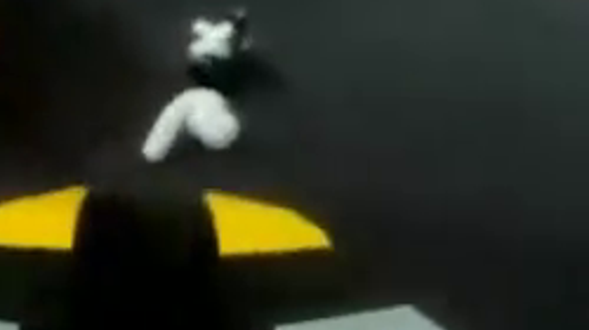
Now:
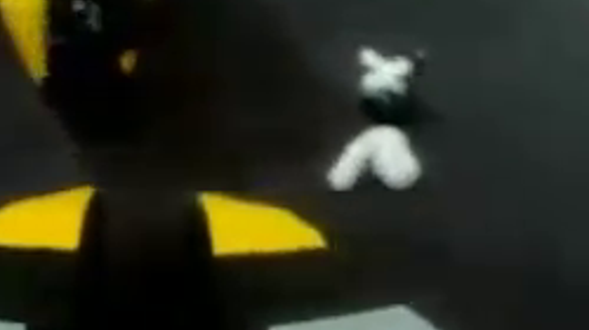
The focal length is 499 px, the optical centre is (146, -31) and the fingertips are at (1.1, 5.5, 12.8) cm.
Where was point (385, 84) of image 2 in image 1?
[209, 49]
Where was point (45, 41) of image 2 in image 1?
out of view
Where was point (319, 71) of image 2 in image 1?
[153, 51]
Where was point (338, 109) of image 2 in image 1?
[162, 83]
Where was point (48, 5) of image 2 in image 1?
out of view
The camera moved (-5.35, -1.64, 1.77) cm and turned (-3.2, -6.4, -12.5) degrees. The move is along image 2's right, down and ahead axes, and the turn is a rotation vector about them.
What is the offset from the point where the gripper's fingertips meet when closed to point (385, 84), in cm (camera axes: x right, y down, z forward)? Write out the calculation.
In image 1: (209, 49)
Lens distortion: too large to triangulate
Estimated depth: about 18.0 cm
Right of the camera: about 9.6 cm
Down from the camera: about 4.6 cm
From the fingertips = (right, down, depth) - fingertips = (9.6, 4.6, 18.0) - (1.1, 5.5, 12.8) = (8.5, -0.9, 5.2) cm
If I closed now, would that point be between the fingertips? no
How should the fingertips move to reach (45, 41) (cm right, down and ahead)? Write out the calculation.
In image 1: out of view, so can't triangulate
Estimated depth: about 18.3 cm
Right of the camera = (x - centre x) * depth / focal length = (45 - 146) * 18.3 / 499 = -3.7 cm
Down from the camera = (y - centre y) * depth / focal length = (41 - (-31)) * 18.3 / 499 = 2.6 cm
From the fingertips = (right, down, depth) - fingertips = (-3.7, 2.6, 18.3) - (1.1, 5.5, 12.8) = (-4.8, -2.9, 5.5) cm
If I closed now, would that point be between the fingertips? no
